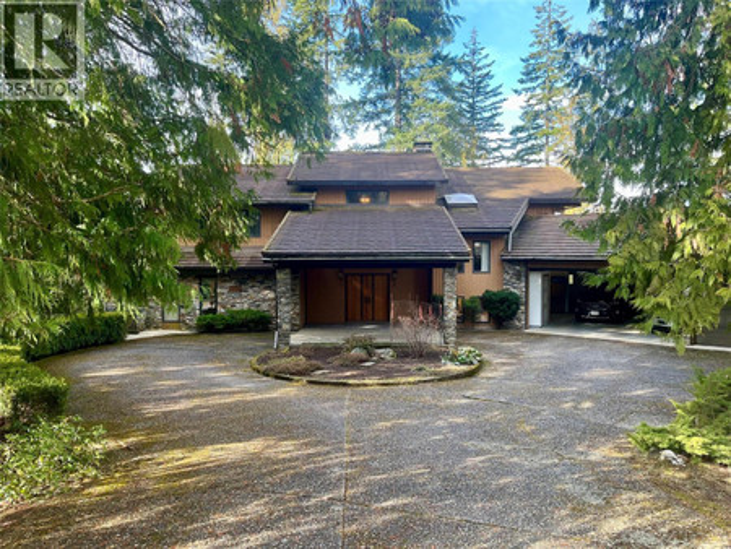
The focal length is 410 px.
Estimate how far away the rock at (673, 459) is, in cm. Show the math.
Edges: (659, 453), (686, 463)
True span: about 35.3 cm
Span in the image = sqrt((686 - 659)^2 + (463 - 453)^2) = 29 px
Distance from the camera = focal length * true span / span in the image = 410 * 35.3 / 29 = 499.1 cm
